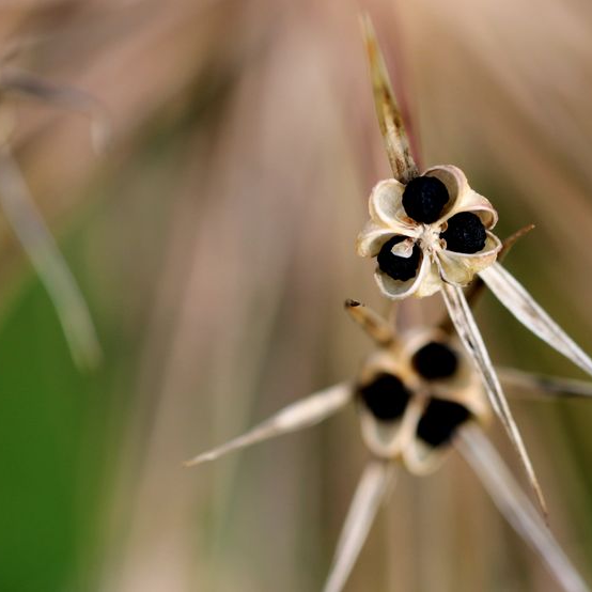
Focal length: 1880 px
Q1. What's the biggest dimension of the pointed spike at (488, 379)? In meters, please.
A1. 0.015 meters end to end.

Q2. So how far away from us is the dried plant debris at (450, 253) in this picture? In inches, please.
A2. 4.5 inches from the camera.

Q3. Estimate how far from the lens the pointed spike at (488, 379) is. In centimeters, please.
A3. Its depth is about 11.4 centimeters.

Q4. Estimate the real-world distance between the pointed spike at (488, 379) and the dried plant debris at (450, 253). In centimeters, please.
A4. approx 0.8 centimeters

